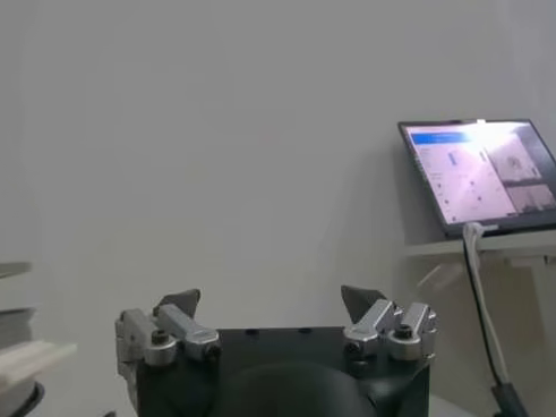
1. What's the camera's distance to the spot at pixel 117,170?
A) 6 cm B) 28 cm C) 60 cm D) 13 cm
C)
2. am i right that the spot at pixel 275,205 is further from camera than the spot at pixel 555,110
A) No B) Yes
A)
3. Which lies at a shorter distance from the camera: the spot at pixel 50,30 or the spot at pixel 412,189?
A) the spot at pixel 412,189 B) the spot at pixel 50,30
B)
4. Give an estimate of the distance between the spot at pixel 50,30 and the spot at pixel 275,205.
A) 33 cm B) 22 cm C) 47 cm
C)
